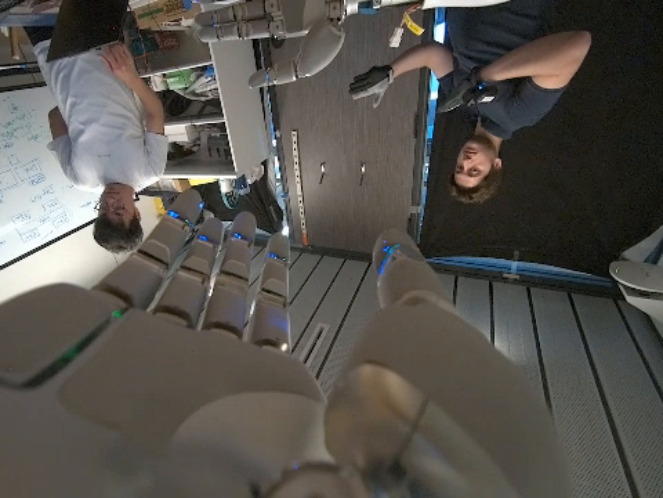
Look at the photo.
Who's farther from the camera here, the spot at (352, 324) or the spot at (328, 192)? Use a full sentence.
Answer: Comparing the spot at (328, 192) and the spot at (352, 324), the more distant object is the spot at (328, 192).
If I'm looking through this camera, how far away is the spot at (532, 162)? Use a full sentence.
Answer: The z-distance from the camera to the spot at (532, 162) is 1.94 m.
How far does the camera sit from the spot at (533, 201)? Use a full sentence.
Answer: The distance from the camera to the spot at (533, 201) is 2.04 m.
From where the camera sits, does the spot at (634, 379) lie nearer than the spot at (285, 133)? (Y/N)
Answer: Y.
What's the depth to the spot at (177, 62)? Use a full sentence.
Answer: Measured from the camera, the spot at (177, 62) is 1.68 m away.
